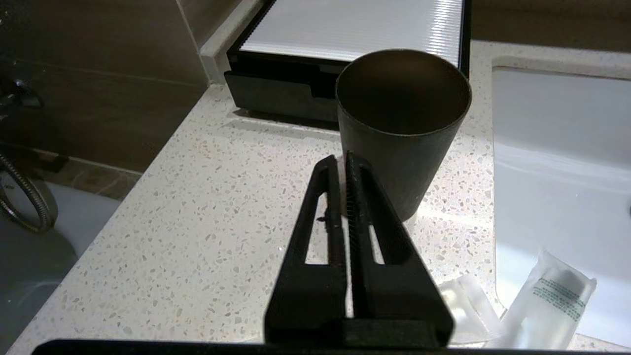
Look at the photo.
- the black cup located at x=402, y=124 distance from viewpoint: 23.8 cm.
- the spot at pixel x=256, y=217 distance to camera: 27.2 cm.
- Euclidean distance the spot at pixel x=287, y=18 to the black cup located at x=402, y=124: 18.1 cm.
- depth order the spot at pixel x=173, y=266 vs the spot at pixel x=192, y=93 - farther: The spot at pixel x=192, y=93.
- farther object (the spot at pixel x=95, y=101 | the spot at pixel x=176, y=61): The spot at pixel x=95, y=101.
- the spot at pixel x=168, y=60 camera range: 37.1 cm.
